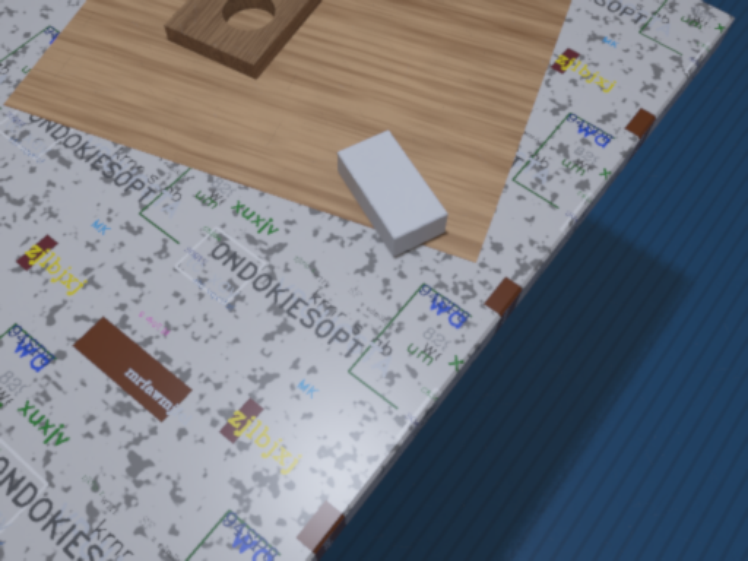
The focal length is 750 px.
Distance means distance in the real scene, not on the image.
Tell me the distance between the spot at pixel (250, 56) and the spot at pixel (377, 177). about 13 cm
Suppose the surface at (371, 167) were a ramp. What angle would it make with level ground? about 0°
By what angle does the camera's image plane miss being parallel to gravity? about 62°
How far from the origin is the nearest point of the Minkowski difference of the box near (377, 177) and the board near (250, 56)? about 9 cm
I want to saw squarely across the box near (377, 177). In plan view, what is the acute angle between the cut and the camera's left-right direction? about 31°
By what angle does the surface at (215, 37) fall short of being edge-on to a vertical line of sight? about 89°
